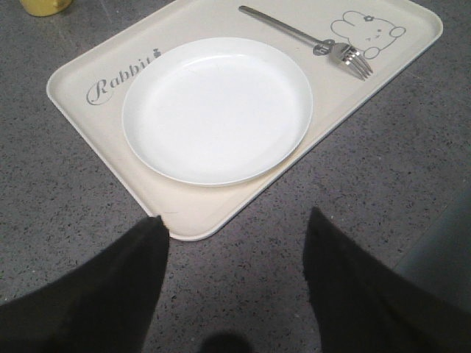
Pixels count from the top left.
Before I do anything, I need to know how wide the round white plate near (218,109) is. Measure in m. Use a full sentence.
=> The real width of the round white plate near (218,109) is roughly 0.182 m.
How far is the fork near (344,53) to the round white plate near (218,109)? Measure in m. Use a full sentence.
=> Measured point to point, the fork near (344,53) and the round white plate near (218,109) are 0.146 m apart.
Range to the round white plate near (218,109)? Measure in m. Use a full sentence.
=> The camera is separated from the round white plate near (218,109) by 0.365 m.
